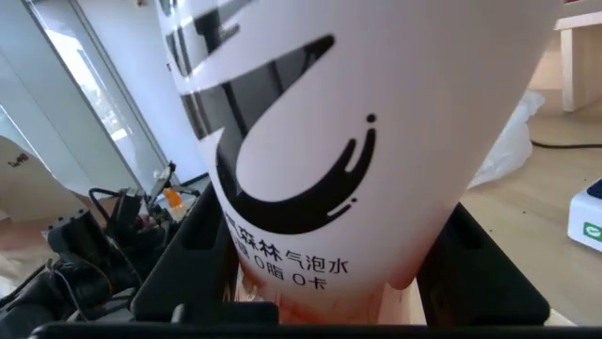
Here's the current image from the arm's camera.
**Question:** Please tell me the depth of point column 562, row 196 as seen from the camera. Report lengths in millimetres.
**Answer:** 401 millimetres

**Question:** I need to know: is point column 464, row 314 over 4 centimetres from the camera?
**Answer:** Yes

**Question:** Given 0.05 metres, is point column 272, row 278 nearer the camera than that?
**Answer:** No

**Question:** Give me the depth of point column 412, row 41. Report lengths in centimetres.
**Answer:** 4.2 centimetres

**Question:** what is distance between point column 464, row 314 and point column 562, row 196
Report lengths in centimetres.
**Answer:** 45.5 centimetres

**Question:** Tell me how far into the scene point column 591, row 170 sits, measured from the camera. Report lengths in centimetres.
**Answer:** 42.4 centimetres

